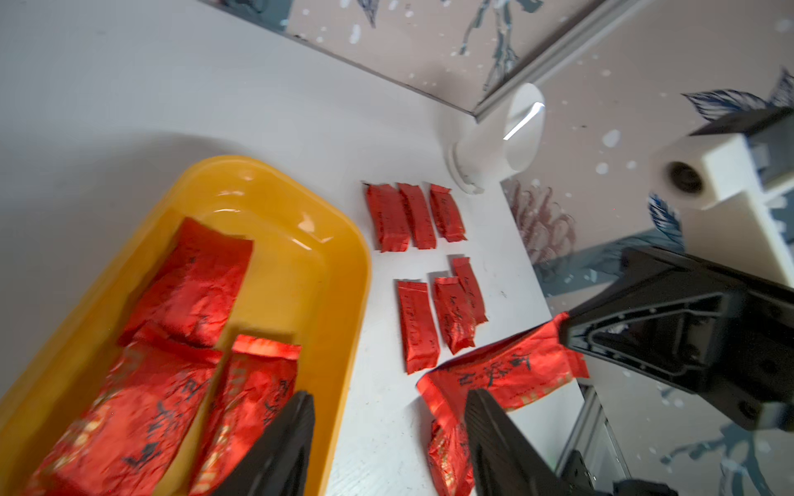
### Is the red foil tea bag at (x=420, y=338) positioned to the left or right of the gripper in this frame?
right

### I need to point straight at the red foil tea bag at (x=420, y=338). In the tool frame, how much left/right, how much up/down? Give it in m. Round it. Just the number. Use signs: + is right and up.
(0.04, -0.17)

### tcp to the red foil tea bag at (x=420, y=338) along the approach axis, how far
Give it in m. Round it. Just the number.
0.20

